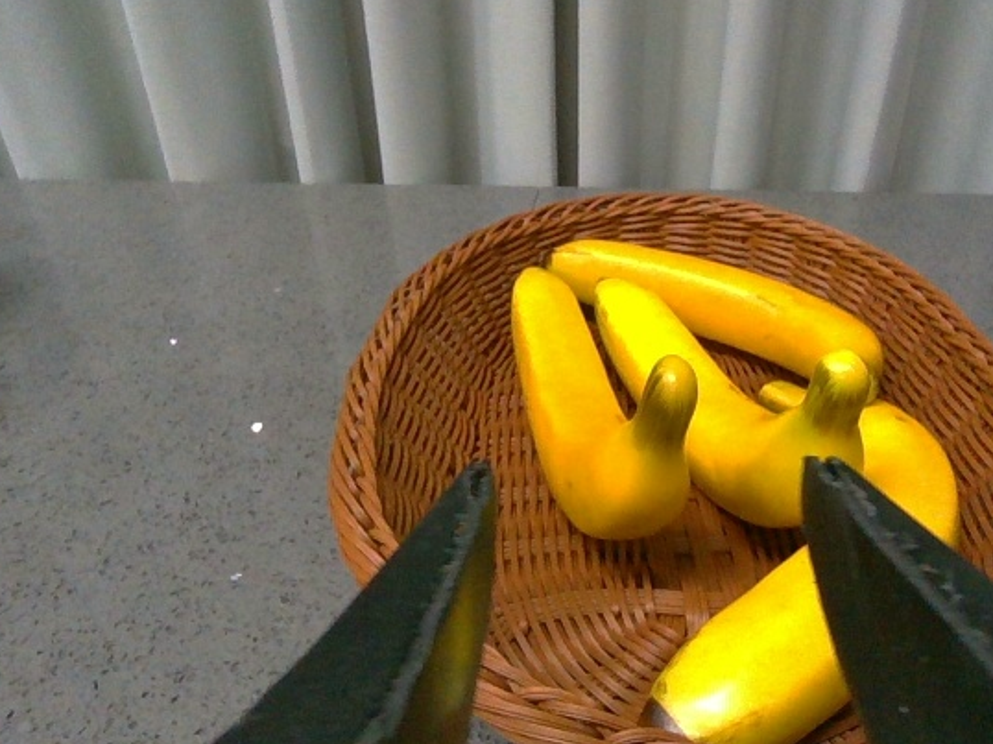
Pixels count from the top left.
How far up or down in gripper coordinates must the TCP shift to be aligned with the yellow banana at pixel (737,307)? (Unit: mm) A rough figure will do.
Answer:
It's 114 mm down.
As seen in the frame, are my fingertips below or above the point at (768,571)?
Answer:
The fingertips appear above the point at (768,571) in the frame.
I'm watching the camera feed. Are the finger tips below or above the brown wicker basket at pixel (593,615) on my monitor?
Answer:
The finger tips appear above the brown wicker basket at pixel (593,615) in the picture.
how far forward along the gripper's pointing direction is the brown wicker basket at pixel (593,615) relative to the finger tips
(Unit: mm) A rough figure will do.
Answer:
The brown wicker basket at pixel (593,615): 91 mm.
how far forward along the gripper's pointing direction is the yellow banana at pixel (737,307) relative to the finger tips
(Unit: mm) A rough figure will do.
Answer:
The yellow banana at pixel (737,307): 246 mm.
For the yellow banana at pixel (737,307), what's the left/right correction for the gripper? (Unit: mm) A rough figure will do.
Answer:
Something like 78 mm right.
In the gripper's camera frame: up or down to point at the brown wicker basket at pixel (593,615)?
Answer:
Should be down.
